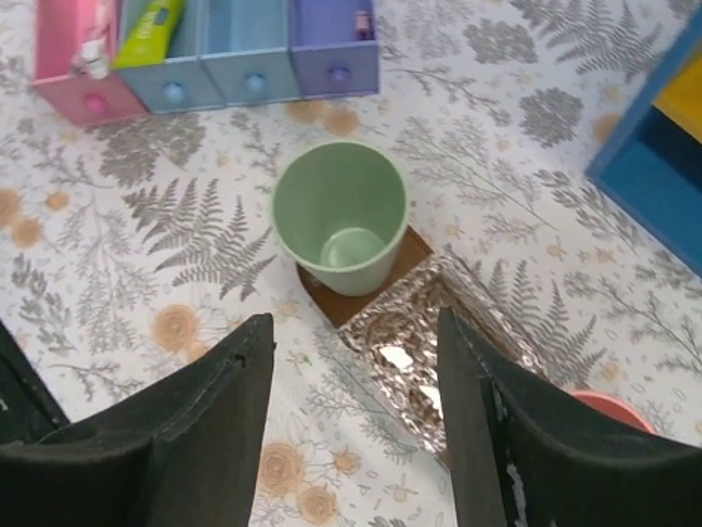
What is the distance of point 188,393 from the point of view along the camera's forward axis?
9.2 centimetres

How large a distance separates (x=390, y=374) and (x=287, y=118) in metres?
0.29

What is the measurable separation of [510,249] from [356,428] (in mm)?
198

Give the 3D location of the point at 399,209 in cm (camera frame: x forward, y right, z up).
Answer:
(37.8, 3.1, 3.5)

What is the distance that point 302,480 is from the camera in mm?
463

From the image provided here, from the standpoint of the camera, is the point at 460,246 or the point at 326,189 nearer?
the point at 326,189

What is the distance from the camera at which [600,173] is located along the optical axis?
0.49m

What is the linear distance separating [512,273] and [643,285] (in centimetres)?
10.8

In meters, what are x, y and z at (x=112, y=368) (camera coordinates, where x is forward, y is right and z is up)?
(0.501, -0.203, -0.089)

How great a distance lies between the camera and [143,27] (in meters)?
0.52

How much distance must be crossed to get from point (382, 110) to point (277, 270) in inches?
7.09

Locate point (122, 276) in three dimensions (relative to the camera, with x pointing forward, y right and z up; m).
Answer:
(0.523, -0.203, -0.011)

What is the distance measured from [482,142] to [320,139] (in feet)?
0.49

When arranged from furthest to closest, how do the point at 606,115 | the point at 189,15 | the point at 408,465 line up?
the point at 189,15, the point at 606,115, the point at 408,465

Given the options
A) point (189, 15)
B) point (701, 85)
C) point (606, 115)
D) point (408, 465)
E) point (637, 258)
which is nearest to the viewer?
point (701, 85)

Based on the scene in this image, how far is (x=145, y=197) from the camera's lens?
21.39 inches

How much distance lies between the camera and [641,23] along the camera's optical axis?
55.1 cm

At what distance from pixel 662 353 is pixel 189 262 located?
1.328ft

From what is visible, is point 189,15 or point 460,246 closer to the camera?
point 460,246

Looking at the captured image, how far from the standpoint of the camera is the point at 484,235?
1.658 ft

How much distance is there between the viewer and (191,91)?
533 millimetres

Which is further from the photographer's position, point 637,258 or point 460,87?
point 460,87

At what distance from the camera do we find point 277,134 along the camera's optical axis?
55.0 centimetres
